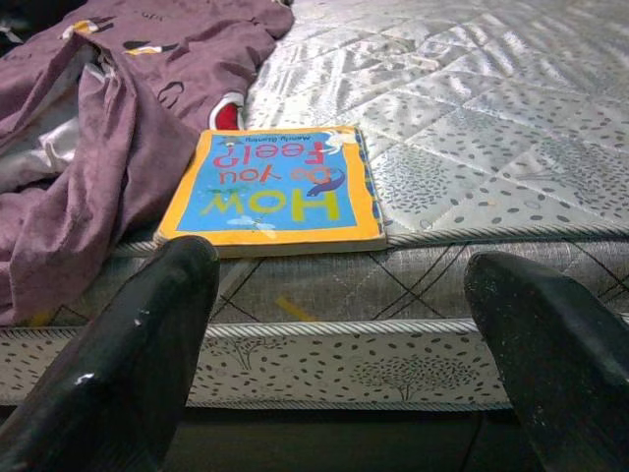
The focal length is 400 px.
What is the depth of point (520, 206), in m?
0.30
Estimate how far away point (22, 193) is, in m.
0.37
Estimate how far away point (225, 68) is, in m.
0.52
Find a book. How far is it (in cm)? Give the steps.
Location: (273, 192)
Opposite edges: (174, 195), (373, 189)
Size in the image = √((373 - 174)² + (195 - 189)²) = 199 px
Physical size ≈ 16.3 cm
Depth = focal length · physical size / size in the image = 400 · 16.3 / 199 = 32.8 cm
